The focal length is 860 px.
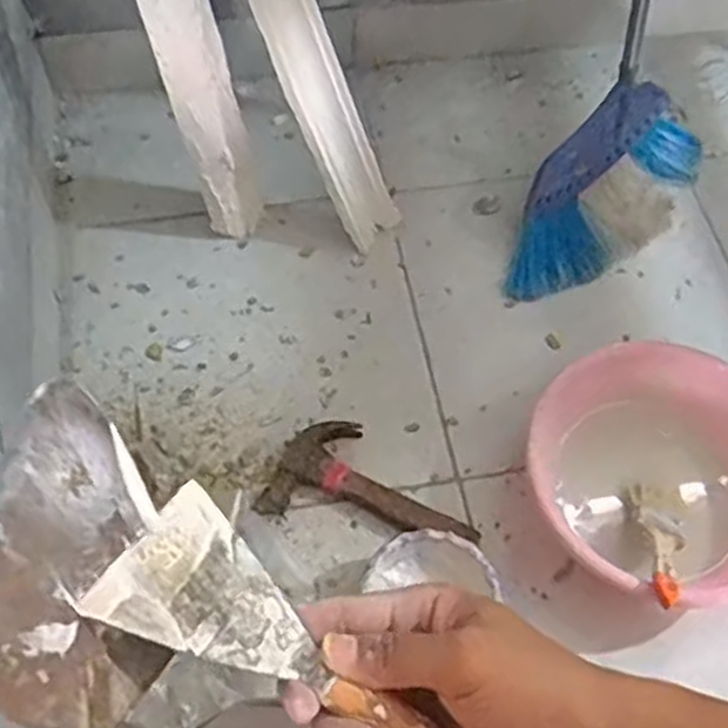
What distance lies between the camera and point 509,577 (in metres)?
0.854

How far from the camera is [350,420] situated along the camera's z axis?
945 millimetres

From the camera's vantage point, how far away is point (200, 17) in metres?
0.865

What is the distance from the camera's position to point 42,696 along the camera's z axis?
13.06 inches

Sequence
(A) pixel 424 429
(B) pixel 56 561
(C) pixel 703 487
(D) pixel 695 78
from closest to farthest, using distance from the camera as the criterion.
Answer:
(B) pixel 56 561
(C) pixel 703 487
(A) pixel 424 429
(D) pixel 695 78

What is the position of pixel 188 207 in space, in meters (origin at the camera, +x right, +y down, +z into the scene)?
(-0.216, -0.193, 1.085)

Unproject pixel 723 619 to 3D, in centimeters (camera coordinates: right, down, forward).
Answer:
(35.9, 25.5, 83.8)

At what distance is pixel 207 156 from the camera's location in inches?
38.18

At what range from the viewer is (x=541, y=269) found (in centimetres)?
103.6

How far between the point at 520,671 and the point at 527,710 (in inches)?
0.60

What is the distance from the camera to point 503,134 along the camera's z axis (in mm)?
1153

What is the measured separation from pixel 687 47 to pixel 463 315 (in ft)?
1.790

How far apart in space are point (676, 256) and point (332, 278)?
429 mm

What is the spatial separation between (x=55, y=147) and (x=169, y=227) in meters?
0.194

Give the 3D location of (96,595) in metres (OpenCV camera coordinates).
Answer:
(-0.106, 0.092, 0.348)

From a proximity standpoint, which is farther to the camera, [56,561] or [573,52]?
[573,52]

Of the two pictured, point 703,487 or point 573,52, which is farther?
point 573,52

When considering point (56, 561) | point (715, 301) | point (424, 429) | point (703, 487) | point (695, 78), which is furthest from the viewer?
point (695, 78)

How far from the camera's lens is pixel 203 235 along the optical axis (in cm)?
107.0

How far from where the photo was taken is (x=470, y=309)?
102.5 cm

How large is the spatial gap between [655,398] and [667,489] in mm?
92

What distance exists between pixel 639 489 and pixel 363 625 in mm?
560

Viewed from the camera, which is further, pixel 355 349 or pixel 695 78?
pixel 695 78
